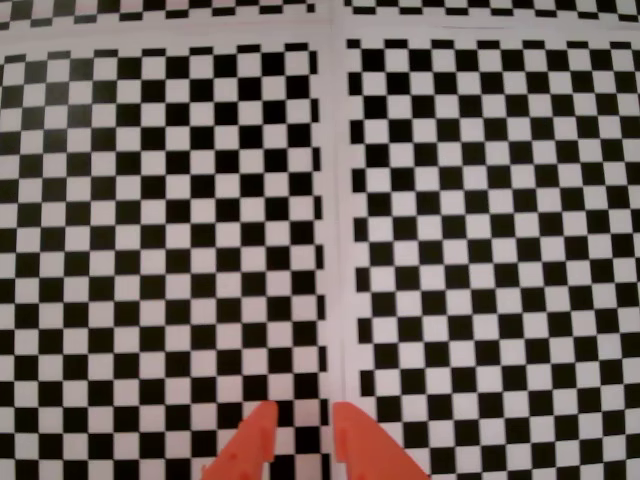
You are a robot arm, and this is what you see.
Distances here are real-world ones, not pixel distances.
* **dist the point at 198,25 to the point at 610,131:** 11.9cm
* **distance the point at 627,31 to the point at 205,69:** 12.3cm
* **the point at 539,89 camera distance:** 9.7cm
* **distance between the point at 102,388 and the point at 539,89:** 14.2cm
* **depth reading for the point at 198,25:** 9.3cm
